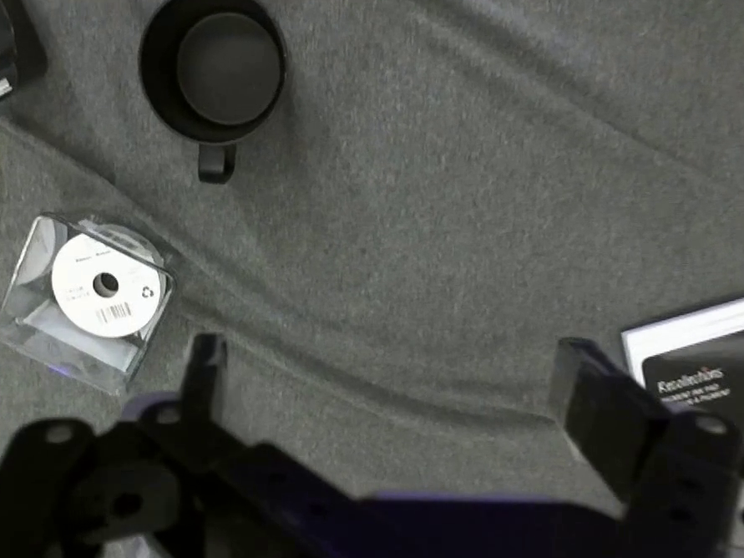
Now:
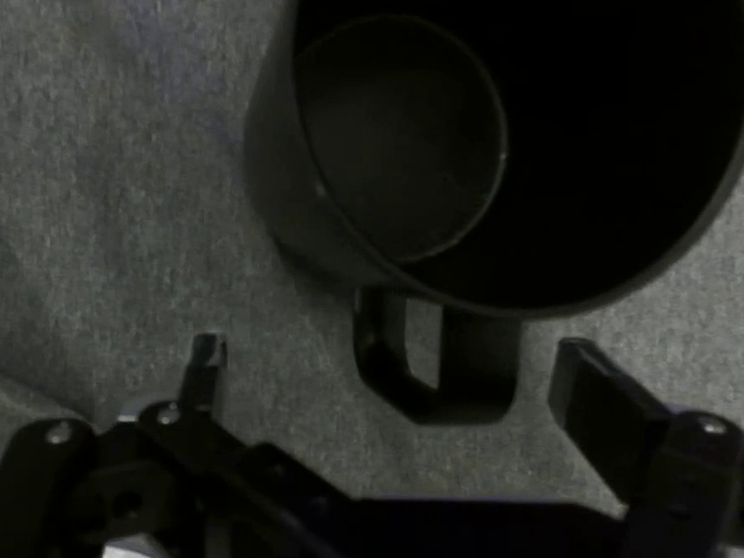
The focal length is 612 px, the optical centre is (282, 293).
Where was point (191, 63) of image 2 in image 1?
hidden
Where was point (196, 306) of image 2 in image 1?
[158, 137]
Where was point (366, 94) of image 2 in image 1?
[220, 48]
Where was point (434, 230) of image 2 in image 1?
[249, 111]
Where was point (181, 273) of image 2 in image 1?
[152, 122]
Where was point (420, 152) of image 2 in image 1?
[244, 75]
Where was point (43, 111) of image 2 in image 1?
[92, 44]
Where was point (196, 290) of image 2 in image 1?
[158, 130]
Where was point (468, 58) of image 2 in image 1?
[264, 34]
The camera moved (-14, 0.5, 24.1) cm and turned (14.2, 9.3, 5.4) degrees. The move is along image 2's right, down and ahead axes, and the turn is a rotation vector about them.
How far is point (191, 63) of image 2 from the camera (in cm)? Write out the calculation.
In image 1: hidden, so can't triangulate
Depth by eye ≈ 19.2 cm
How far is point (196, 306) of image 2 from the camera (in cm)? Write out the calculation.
In image 1: (158, 137)
Lens distortion: small
Without the rotation = (158, 137) rotated by (-14.2, -9.3, -5.4) degrees = (48, 306)
Disparity in x = 48 - 196 = -148 px
Pixels from centre = 48 - 282 = -234 px
Depth = (focal length · move right - pixels from centre · move ahead) / disparity = (612 · (-14) - (-234) · 24.1) / (-148) = (-8568 - (-5639.4)) / (-148) = -2928.6 / (-148) = 19.8 cm
